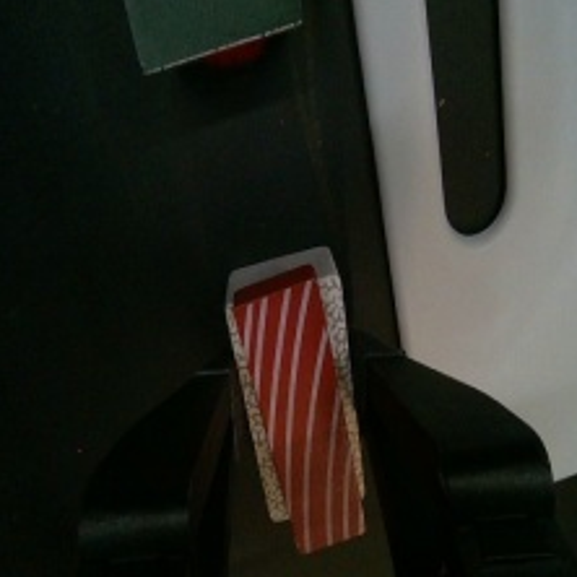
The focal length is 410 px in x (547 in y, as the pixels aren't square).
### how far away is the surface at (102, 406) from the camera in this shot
about 6.1 inches

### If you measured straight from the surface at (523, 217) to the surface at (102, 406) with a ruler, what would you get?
about 6.3 inches

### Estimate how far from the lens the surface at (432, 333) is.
about 5.9 inches

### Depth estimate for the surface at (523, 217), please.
about 5.4 inches

